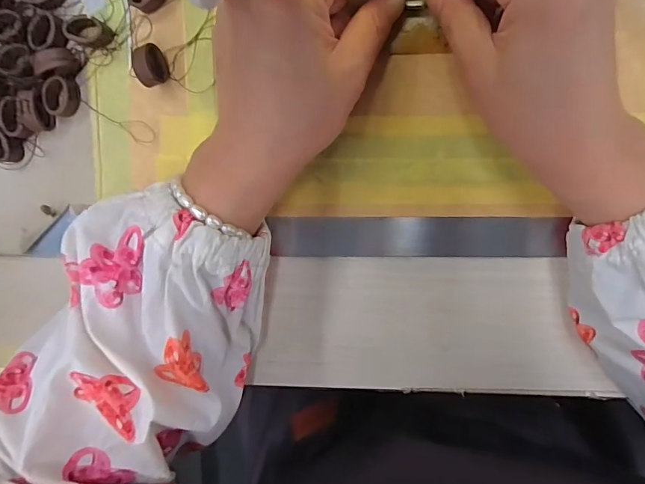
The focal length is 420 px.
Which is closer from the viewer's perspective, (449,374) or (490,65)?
(490,65)

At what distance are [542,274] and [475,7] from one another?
0.455 ft

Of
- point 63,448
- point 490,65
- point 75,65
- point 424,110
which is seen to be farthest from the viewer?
point 75,65

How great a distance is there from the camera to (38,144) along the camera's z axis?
0.254 meters

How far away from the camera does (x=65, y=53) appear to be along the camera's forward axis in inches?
9.49

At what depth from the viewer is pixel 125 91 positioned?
24.1 cm

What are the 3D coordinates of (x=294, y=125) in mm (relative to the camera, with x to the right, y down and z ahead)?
(-11, -49, 177)

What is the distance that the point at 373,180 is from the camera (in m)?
0.224

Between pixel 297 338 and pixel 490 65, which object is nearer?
pixel 490 65

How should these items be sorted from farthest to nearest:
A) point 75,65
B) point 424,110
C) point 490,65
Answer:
1. point 75,65
2. point 424,110
3. point 490,65

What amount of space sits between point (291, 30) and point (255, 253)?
9.7 centimetres

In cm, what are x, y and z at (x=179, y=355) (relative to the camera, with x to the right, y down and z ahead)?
(-6.0, 4.8, 18.9)

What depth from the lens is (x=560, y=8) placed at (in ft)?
0.457

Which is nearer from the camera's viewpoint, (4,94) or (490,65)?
(490,65)

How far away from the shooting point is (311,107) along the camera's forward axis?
6.95 inches

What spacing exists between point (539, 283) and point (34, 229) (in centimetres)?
28.4

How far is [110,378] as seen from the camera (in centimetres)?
18.3

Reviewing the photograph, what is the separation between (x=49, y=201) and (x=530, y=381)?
0.289 m

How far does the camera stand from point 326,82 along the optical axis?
0.576 feet

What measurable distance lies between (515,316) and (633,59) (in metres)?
0.147

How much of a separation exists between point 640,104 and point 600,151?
73mm

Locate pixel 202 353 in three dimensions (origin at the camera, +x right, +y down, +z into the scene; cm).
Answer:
(-5.5, 5.2, 20.6)

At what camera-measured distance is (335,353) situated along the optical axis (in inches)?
9.64
